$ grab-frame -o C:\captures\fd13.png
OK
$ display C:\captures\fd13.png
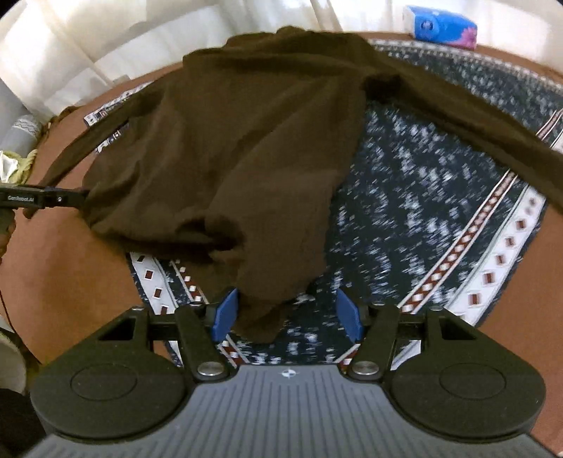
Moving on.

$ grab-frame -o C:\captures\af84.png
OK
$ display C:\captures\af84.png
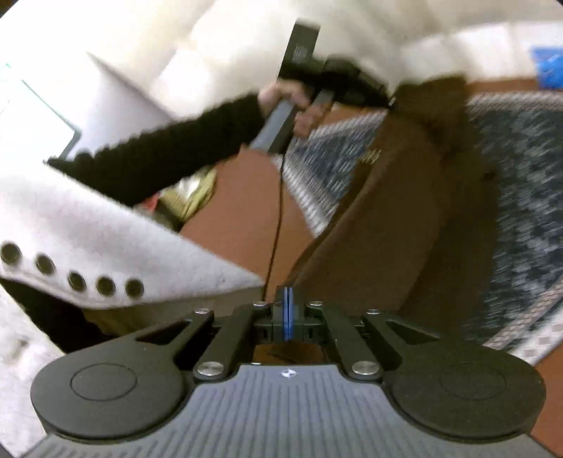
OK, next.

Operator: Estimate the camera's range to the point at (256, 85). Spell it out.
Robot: seventy-five centimetres
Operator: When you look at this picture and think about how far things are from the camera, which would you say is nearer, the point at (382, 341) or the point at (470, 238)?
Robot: the point at (382, 341)
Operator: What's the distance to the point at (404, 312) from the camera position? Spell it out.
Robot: twenty-six centimetres
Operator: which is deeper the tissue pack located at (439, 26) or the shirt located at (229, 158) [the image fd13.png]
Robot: the tissue pack
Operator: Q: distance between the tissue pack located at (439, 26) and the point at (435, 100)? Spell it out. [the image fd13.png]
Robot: twenty-seven centimetres
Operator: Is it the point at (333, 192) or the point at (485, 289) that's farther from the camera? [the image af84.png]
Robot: the point at (333, 192)
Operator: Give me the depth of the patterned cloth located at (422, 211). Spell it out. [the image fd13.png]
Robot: eighteen centimetres
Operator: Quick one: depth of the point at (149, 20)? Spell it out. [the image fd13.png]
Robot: forty-one centimetres
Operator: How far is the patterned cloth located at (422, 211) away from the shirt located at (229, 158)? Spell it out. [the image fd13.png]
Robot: seventeen centimetres
